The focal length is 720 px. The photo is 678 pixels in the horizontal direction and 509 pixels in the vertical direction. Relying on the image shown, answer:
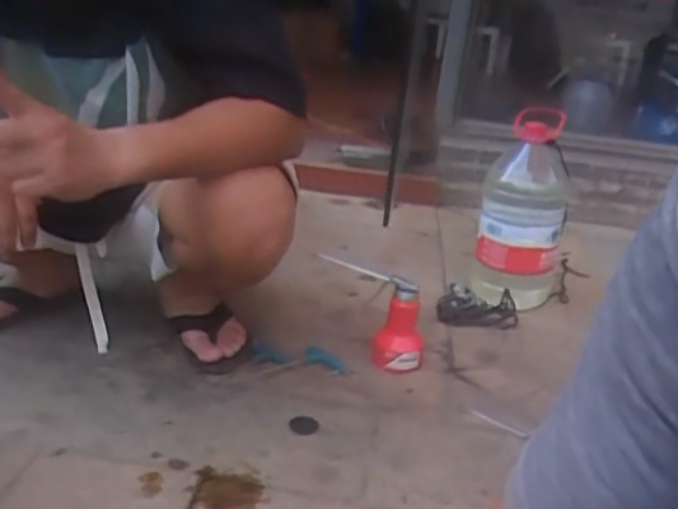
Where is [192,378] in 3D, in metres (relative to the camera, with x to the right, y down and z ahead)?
(-0.203, 0.173, 0.999)

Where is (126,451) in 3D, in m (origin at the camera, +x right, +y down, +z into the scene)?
(-0.250, 0.232, 0.847)

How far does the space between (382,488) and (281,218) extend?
1.114 feet

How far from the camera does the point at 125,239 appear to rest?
0.99m

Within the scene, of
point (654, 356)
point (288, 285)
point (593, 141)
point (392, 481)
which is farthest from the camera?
point (593, 141)

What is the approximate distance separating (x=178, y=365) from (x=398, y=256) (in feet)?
2.08

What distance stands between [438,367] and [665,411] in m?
0.86

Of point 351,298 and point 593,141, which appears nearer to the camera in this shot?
point 351,298

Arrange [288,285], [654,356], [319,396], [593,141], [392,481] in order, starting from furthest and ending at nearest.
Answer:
[593,141] → [288,285] → [319,396] → [392,481] → [654,356]

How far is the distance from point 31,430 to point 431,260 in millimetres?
930

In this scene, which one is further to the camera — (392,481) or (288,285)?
(288,285)

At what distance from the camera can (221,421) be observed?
0.93 metres

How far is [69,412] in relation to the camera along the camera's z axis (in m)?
0.91

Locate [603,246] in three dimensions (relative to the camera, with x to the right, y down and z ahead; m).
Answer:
(0.605, -0.019, 1.641)

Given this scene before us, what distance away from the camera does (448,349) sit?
3.836 feet

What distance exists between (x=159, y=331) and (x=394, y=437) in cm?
39.7

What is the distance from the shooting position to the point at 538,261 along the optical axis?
130.6cm

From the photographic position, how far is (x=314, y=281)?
4.194ft

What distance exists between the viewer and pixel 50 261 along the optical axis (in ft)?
3.52

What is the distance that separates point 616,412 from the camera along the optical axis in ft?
0.94

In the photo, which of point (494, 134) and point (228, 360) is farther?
point (494, 134)

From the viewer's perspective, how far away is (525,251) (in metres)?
1.29

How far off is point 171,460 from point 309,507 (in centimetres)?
17.7
